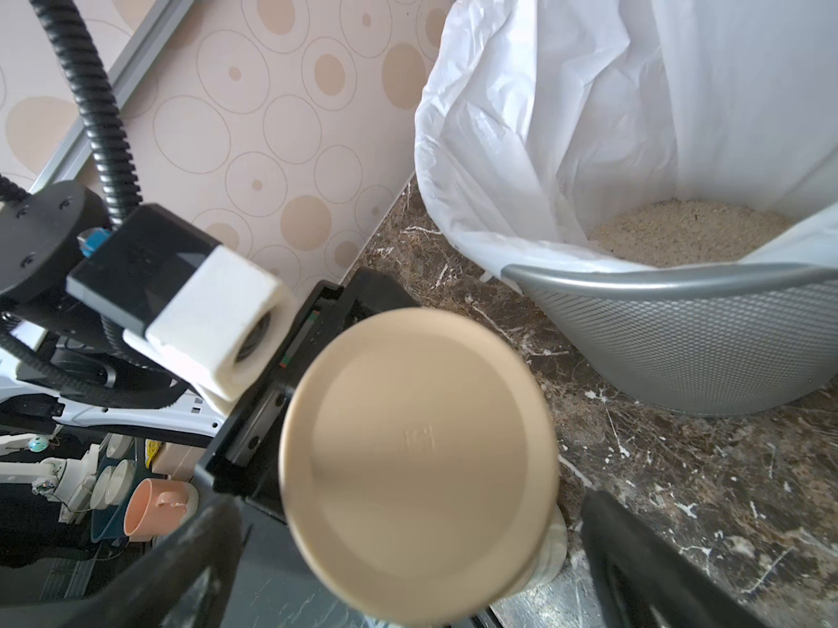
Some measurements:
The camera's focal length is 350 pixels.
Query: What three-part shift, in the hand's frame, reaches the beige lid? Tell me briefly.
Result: The move is 2 mm to the right, 7 mm up and 8 mm forward.
